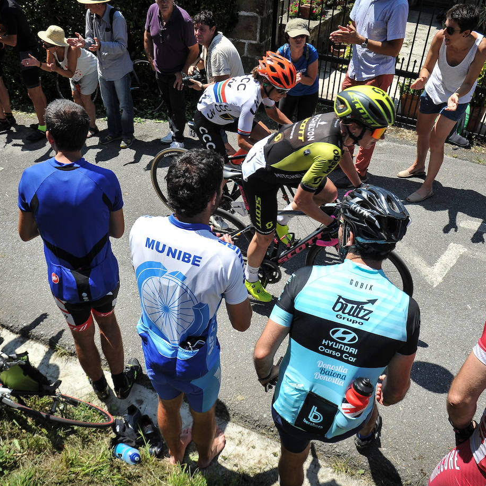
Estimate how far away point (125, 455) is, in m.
2.982
